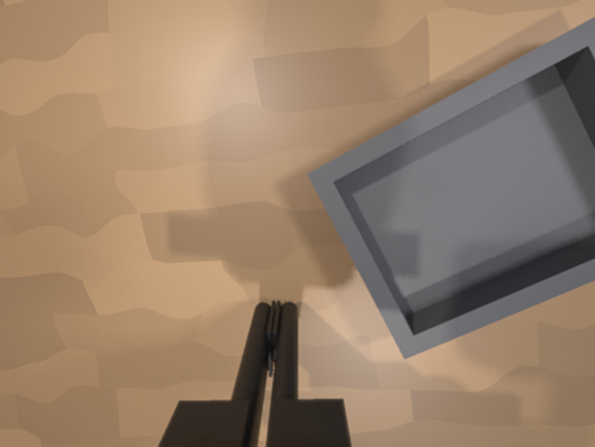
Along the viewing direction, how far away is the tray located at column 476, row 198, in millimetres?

131mm

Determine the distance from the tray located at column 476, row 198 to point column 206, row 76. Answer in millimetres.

114mm

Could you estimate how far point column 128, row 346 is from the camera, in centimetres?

16.2cm

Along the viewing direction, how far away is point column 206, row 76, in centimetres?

14.2cm

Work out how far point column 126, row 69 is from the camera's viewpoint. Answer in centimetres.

14.6cm

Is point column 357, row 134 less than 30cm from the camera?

Yes

